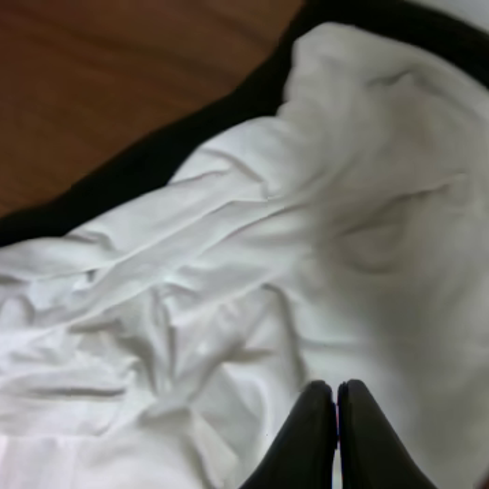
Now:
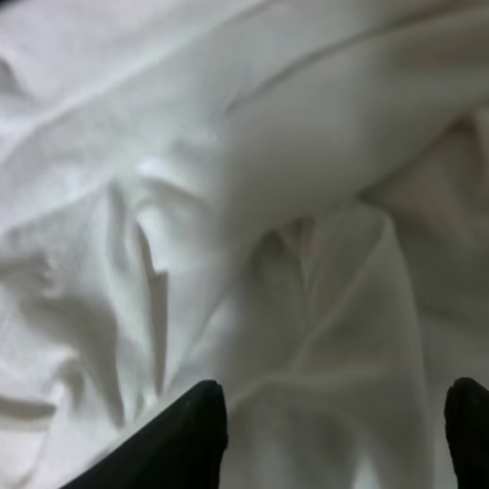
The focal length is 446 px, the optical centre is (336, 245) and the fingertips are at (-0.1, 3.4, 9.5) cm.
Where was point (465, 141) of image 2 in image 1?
[311, 261]
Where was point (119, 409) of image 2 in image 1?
[155, 388]
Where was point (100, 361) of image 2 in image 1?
[147, 364]
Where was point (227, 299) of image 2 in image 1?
[204, 337]
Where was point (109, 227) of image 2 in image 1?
[151, 306]
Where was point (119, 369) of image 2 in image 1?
[155, 369]
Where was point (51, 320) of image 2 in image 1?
[125, 345]
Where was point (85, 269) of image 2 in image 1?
[139, 325]
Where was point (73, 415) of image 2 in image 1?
[136, 388]
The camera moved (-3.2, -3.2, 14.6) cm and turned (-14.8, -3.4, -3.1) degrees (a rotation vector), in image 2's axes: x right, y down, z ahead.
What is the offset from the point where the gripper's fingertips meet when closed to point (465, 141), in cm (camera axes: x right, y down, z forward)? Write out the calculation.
Same point in image 1: (311, 261)
Lens distortion: small
Corrected for the turn = (311, 261) rotated by (14.8, 3.4, 3.1) degrees = (340, 144)
Disparity in x = 340 − 465 = -125 px
Pixels from centre = 340 − 336 = 4 px
Depth = (focal length × move right − pixels from centre × move ahead) ÷ disparity = (446 × (-3.2) − 4 × 14.6) ÷ (-125) = (-1427.2 − 58.4) ÷ (-125) = -1485.6 ÷ (-125) = 11.9 cm
Right of the camera = (x − centre x) × depth ÷ focal length = (465 − 336) × 11.9 ÷ 446 = 3.4 cm
Down from the camera = (y − centre y) × depth ÷ focal length = (141 − 245) × 11.9 ÷ 446 = -2.8 cm
Offset = (right, down, depth) − fingertips = (3.4, -2.8, 11.9) − (-0.1, 3.4, 9.5) = (3.5, -6.2, 2.4) cm
Between the fingers? no
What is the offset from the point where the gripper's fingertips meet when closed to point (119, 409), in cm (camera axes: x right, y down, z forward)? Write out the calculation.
Same point in image 1: (155, 388)
Lens distortion: small
Corrected for the turn = (155, 388) rotated by (14.8, 3.4, 3.1) degrees = (188, 258)
Disparity in y = 258 − 409 = -151 px
Pixels from centre = 258 − 245 = 13 px
Depth = (focal length × move down − pixels from centre × move ahead) ÷ disparity = (446 × (-3.2) − 13 × 14.6) ÷ (-151) = (-1427.2 − 189.8) ÷ (-151) = -1617 ÷ (-151) = 10.7 cm
Right of the camera = (x − centre x) × depth ÷ focal length = (119 − 336) × 10.7 ÷ 446 = -5.2 cm
Down from the camera = (y − centre y) × depth ÷ focal length = (409 − 245) × 10.7 ÷ 446 = 3.9 cm
Offset = (right, down, depth) − fingertips = (-5.2, 3.9, 10.7) − (-0.1, 3.4, 9.5) = (-5.1, 0.5, 1.2) cm
Between the fingers? no
